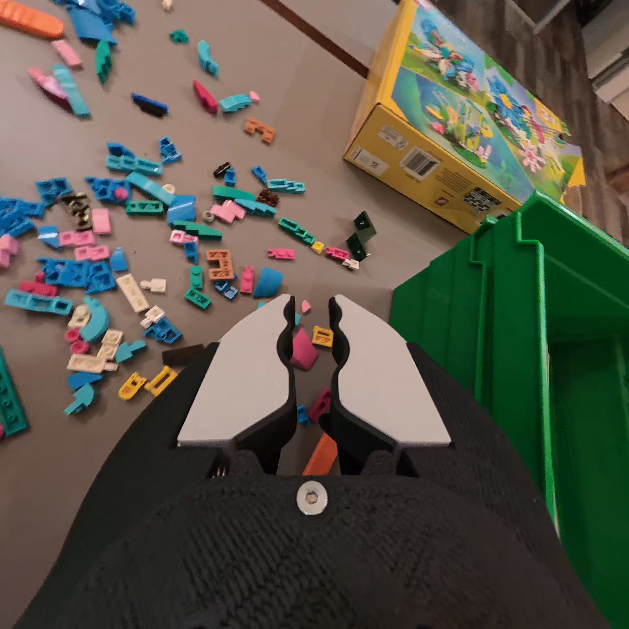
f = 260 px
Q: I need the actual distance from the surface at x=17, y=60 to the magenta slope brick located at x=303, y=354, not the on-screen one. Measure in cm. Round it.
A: The Euclidean distance from the surface at x=17, y=60 to the magenta slope brick located at x=303, y=354 measures 27 centimeters.
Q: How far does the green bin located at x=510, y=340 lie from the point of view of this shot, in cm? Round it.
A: The photo places the green bin located at x=510, y=340 at a depth of 13 centimeters.
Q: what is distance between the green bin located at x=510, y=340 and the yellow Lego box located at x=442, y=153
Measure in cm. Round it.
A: The distance separating the green bin located at x=510, y=340 and the yellow Lego box located at x=442, y=153 is roughly 19 centimeters.
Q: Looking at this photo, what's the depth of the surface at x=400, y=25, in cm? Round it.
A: The depth at the surface at x=400, y=25 is 25 centimeters.
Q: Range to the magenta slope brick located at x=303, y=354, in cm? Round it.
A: Seen from the camera, the magenta slope brick located at x=303, y=354 lies at a depth of 20 centimeters.
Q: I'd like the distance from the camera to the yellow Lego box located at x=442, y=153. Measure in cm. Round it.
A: The distance from the camera to the yellow Lego box located at x=442, y=153 is 24 centimeters.
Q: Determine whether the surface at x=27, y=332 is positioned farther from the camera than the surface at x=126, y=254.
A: nope
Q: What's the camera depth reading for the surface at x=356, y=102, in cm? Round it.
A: The distance between the lens and the surface at x=356, y=102 is 29 centimeters.
